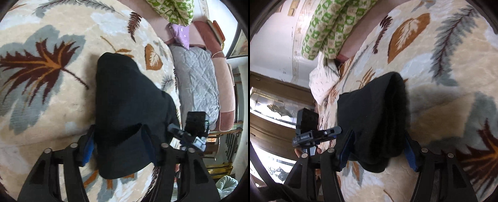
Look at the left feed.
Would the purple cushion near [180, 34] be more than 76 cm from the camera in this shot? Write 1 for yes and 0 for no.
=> 0
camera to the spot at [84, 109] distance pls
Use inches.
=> Roughly 4.4 in.
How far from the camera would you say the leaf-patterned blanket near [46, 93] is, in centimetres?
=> Roughly 8.0 cm.
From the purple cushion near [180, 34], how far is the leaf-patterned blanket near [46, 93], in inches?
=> Roughly 25.5 in.
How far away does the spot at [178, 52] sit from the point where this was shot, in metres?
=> Roughly 0.474 m.
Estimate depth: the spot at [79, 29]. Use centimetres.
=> Roughly 11.2 cm.
